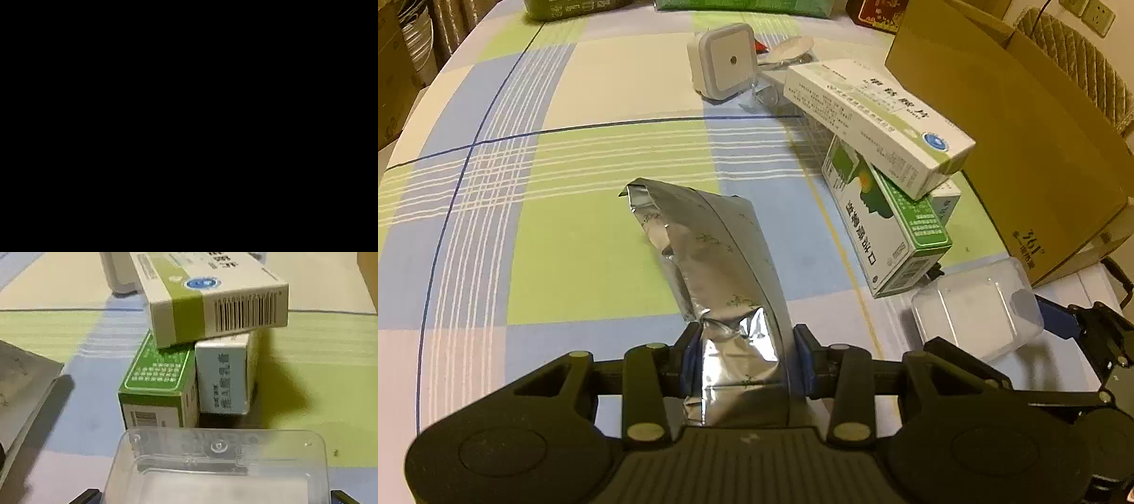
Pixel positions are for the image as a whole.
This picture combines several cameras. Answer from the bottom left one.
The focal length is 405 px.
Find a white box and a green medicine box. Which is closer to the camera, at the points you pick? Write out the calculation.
White box: pixel (227, 377), depth ~ 20.3 cm
Green medicine box: pixel (159, 387), depth ~ 18.1 cm
Comparison: 18.1 < 20.3
Closer: green medicine box
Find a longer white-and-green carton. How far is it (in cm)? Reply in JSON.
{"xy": [210, 290], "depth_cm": 19.1}
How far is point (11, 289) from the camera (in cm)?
41.1
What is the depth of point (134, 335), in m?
0.324
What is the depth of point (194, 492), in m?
0.128
